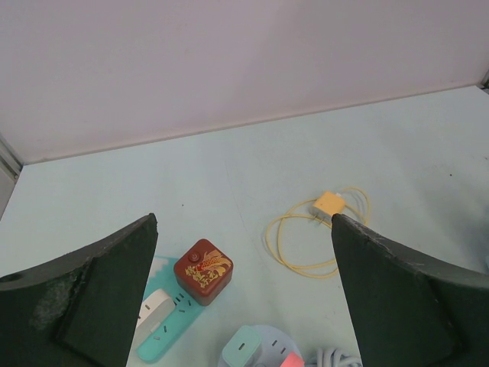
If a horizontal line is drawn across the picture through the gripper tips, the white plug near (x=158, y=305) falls below it.
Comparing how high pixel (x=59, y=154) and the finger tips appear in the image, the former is higher.
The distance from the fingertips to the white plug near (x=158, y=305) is 9 in.
